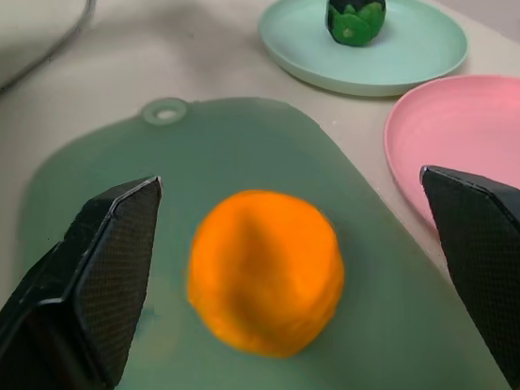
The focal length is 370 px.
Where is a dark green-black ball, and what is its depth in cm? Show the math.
Location: (356, 8)
Edges: (328, 9), (385, 13)
Apparent size = √((385 − 328)² + (13 − 9)²) = 57 px
Real size ≈ 5.4 cm
Distance from the camera = focal length × real size / apparent size = 370 × 5.4 / 57 = 35.1 cm
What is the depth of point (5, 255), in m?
0.202
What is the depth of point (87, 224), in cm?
6.9
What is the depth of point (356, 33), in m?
0.357
